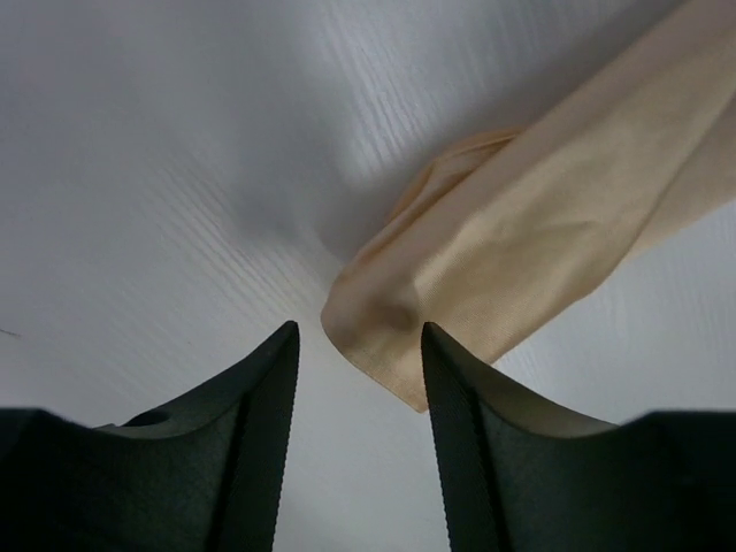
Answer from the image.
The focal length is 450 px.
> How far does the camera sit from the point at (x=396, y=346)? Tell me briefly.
Close to 15.8 centimetres.
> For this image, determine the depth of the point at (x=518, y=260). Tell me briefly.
Approximately 16.0 centimetres.
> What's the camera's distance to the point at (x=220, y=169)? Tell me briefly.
15.5 centimetres or so.
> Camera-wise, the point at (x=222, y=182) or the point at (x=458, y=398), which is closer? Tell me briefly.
the point at (x=458, y=398)
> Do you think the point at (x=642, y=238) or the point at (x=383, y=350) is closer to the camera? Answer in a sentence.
It looks like the point at (x=383, y=350) is nearer.
